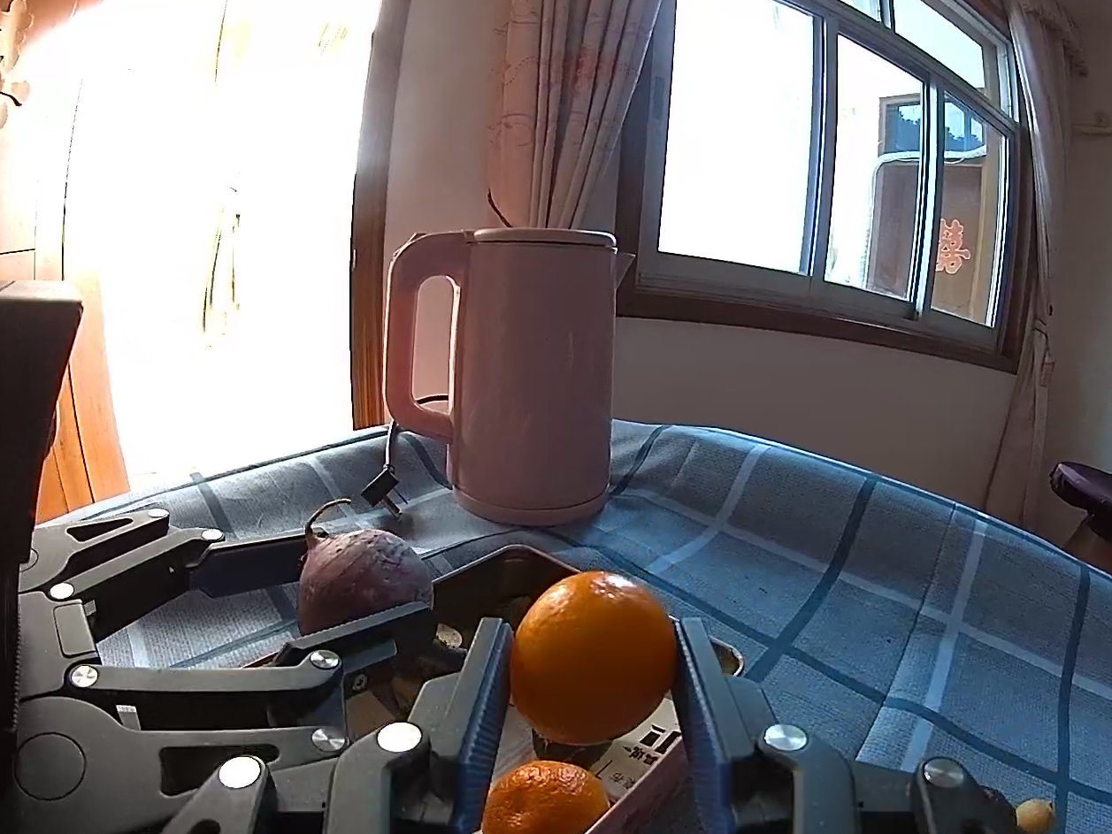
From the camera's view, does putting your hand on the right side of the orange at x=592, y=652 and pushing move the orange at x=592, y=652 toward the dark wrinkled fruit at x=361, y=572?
yes

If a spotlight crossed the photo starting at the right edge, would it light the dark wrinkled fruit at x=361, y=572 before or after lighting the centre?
after

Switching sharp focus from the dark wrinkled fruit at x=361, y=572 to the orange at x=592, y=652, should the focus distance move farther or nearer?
nearer

